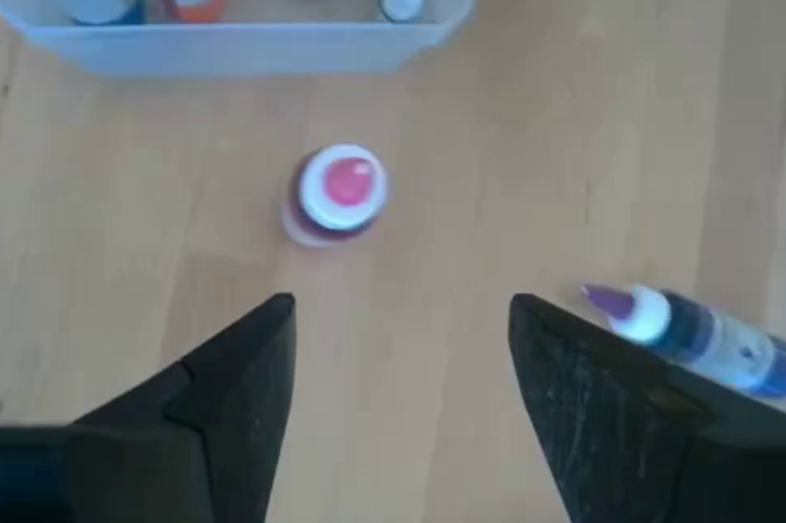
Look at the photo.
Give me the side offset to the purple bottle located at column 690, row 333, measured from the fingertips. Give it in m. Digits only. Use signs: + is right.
0.164

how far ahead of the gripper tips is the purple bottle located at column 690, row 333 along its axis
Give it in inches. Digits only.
5.2

